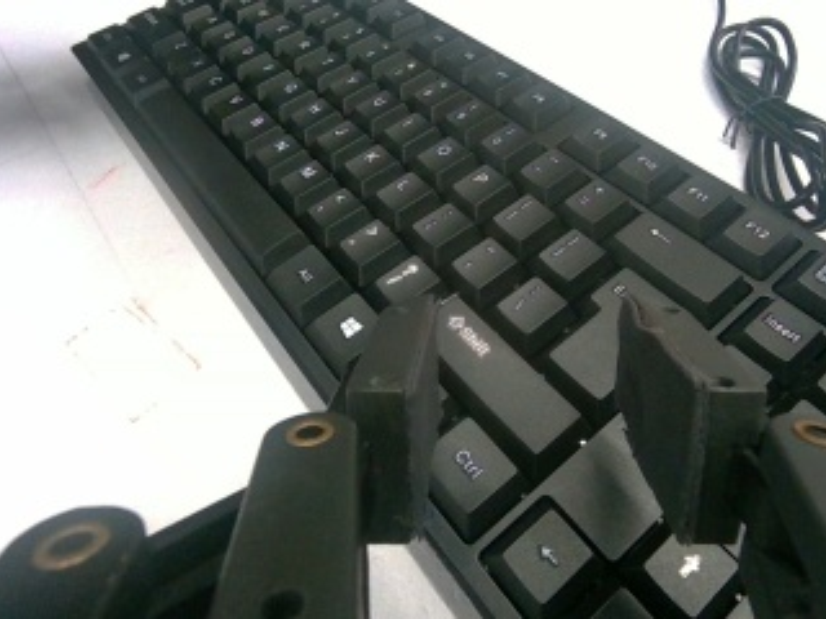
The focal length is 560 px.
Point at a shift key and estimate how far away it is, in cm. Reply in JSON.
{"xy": [522, 413], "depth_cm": 12.6}
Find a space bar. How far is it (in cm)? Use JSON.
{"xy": [264, 233], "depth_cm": 16.8}
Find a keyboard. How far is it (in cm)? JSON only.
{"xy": [385, 171], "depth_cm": 17.7}
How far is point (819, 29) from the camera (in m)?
0.247
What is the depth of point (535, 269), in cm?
15.2
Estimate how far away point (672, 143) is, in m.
0.208
